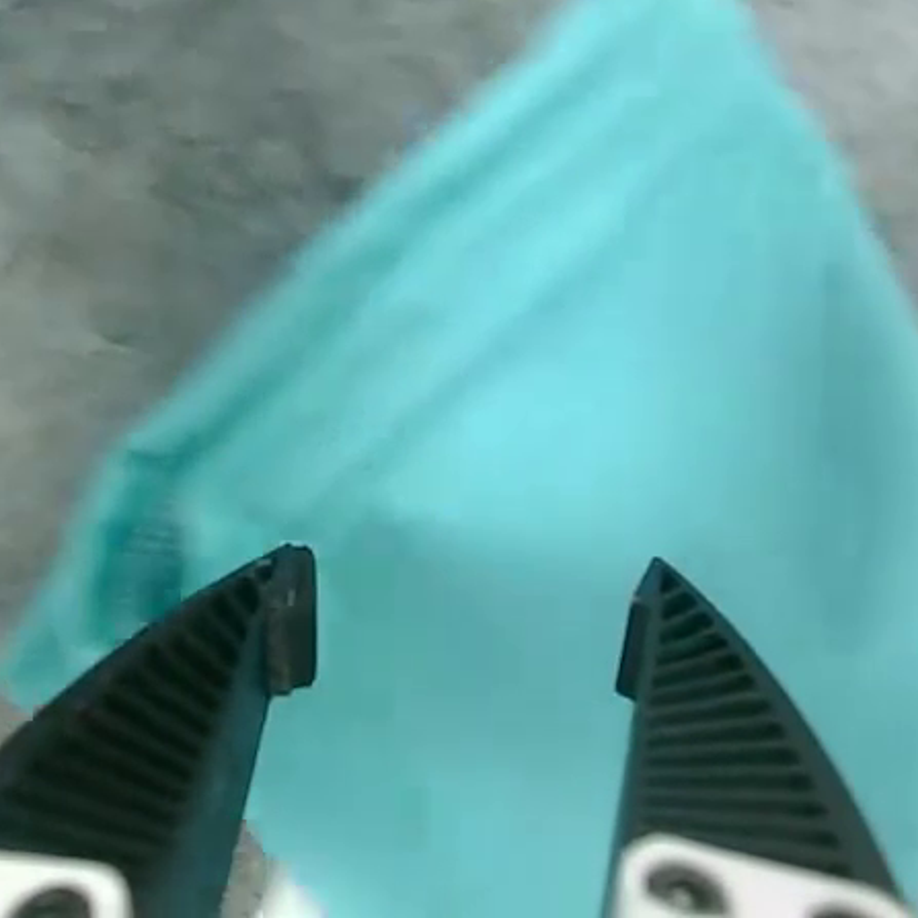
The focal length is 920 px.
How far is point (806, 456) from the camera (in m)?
0.174
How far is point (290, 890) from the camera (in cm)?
17.4
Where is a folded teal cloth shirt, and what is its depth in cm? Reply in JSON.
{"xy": [567, 405], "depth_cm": 16.9}
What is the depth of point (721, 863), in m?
0.075
